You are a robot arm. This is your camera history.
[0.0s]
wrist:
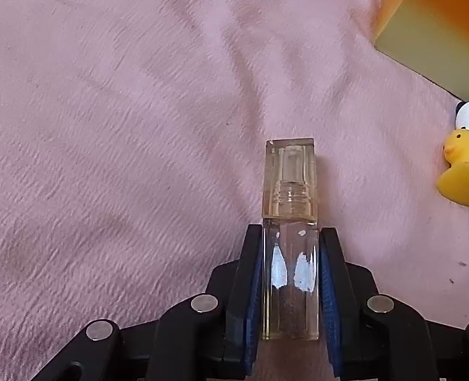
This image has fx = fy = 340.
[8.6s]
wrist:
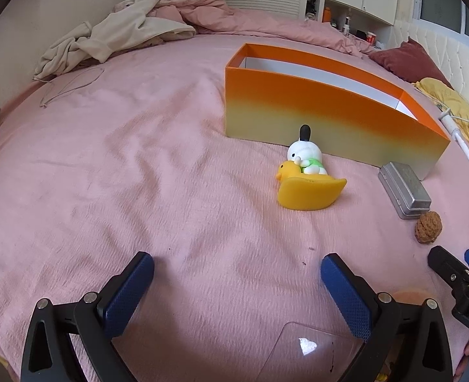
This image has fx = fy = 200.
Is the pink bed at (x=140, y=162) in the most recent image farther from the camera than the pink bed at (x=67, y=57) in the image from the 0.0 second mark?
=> Yes
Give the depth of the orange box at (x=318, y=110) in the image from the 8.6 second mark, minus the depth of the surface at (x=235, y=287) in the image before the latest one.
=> 5.1 centimeters
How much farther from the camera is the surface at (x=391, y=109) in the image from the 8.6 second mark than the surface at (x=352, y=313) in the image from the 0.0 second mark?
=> 4.1 centimeters
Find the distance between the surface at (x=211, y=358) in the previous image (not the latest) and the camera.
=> 6.9 centimeters
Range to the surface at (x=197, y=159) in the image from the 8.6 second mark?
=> 15.2 centimeters
